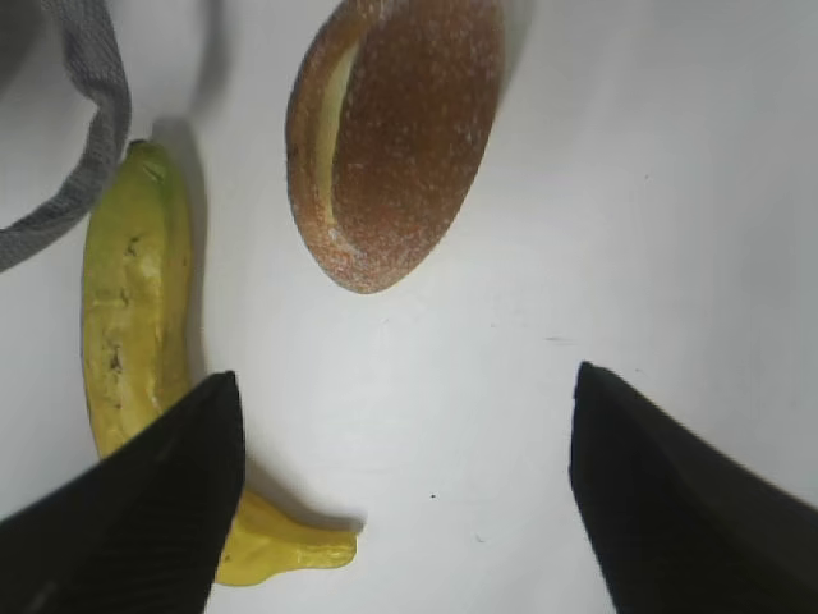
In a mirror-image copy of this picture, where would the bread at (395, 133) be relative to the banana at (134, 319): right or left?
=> left
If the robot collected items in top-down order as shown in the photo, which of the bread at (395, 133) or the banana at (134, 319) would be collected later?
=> the banana
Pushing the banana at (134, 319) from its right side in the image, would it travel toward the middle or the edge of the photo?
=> the edge
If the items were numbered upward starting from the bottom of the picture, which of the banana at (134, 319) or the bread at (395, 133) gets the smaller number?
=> the banana
